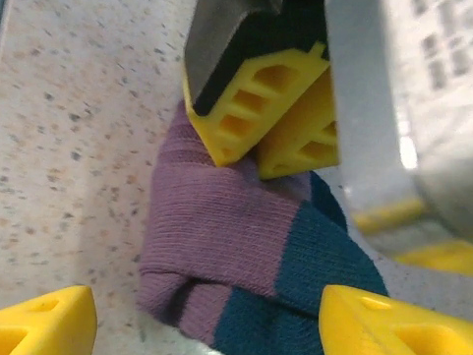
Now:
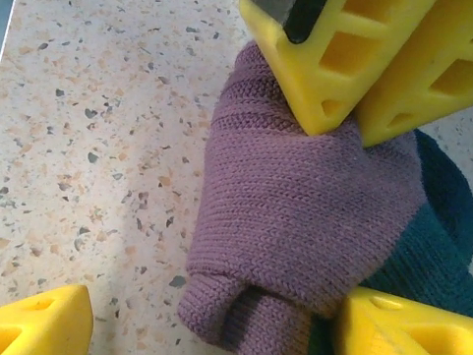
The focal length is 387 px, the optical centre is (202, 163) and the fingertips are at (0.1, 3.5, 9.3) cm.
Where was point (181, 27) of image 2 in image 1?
[150, 47]
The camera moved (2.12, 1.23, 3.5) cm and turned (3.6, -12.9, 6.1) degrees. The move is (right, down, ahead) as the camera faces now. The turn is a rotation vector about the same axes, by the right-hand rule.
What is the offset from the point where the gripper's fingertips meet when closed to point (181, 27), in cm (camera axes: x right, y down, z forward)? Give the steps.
In image 1: (150, 47)
Lens distortion: small
With the camera's turn undone = (150, 47) rotated by (-3.6, 12.9, -6.1) degrees = (227, 75)
Parallax in y = 75 − 27 = 48 px
Pixels from centre = 75 − 163 = -88 px
Depth = (focal length × move down − pixels from centre × move ahead) ÷ parallax = (387 × 1.23 − (-88) × 3.5) ÷ 48 = (476.01 − (-308)) ÷ 48 = 784.01 ÷ 48 = 16.3 cm
Right of the camera = (x − centre x) × depth ÷ focal length = (181 − 202) × 16.3 ÷ 387 = -0.9 cm
Down from the camera = (y − centre y) × depth ÷ focal length = (27 − 163) × 16.3 ÷ 387 = -5.7 cm
From the fingertips = (right, down, depth) − fingertips = (-0.9, -5.7, 16.3) − (0.1, 3.5, 9.3) = (-1.0, -9.2, 7.0) cm
Between the fingers? no
